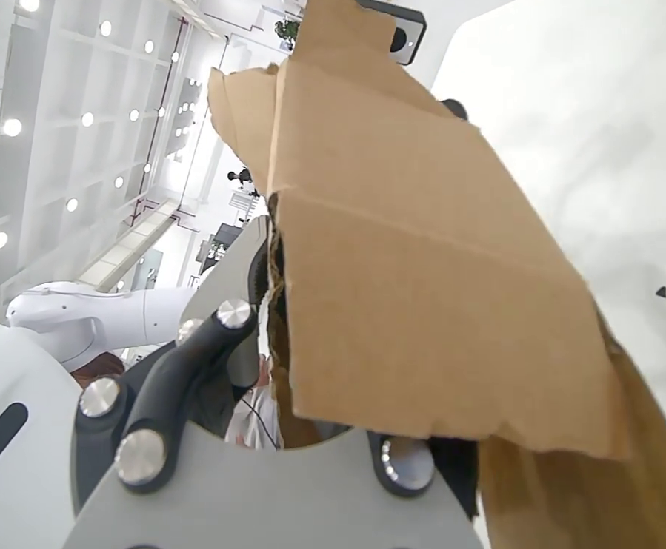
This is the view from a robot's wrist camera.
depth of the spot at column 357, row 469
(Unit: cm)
6.3
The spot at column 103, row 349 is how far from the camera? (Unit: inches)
22.1
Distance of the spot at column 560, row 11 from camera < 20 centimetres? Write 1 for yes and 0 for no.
0
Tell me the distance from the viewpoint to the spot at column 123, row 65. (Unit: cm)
451.6
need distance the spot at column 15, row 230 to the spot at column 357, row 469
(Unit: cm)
563.3
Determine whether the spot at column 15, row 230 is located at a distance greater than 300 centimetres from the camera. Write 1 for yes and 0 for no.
1
